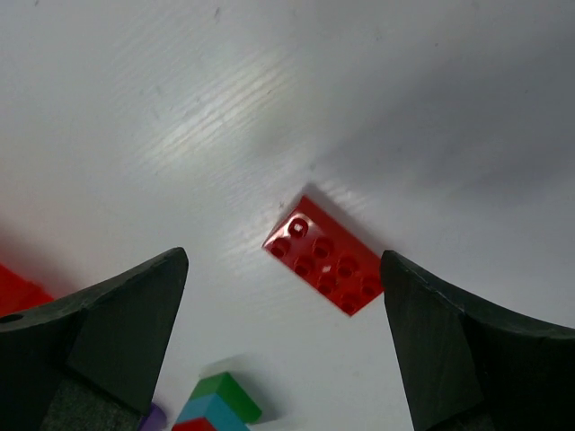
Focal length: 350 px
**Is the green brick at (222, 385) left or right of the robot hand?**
left

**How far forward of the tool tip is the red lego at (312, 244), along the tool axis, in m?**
0.021 m

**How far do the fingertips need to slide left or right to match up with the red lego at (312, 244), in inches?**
right by 0.6 in

